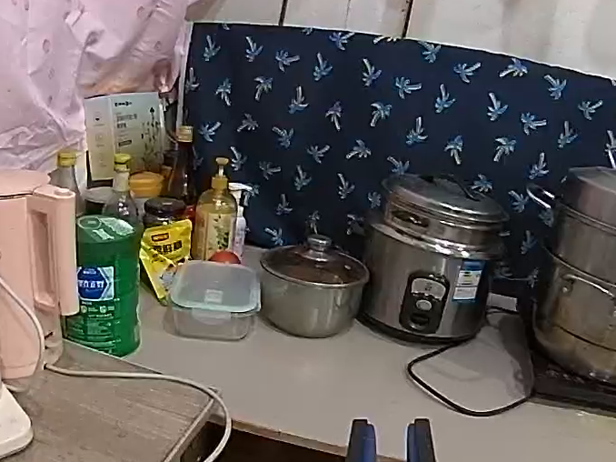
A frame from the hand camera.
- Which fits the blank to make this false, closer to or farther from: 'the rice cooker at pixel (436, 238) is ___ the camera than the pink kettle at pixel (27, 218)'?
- Closer to.
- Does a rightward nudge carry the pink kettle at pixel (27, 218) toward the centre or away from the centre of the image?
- Toward the centre.
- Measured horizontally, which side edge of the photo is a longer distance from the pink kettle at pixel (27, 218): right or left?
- Right.
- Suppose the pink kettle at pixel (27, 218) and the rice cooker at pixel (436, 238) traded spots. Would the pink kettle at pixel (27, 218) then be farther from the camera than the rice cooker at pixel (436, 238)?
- Yes.
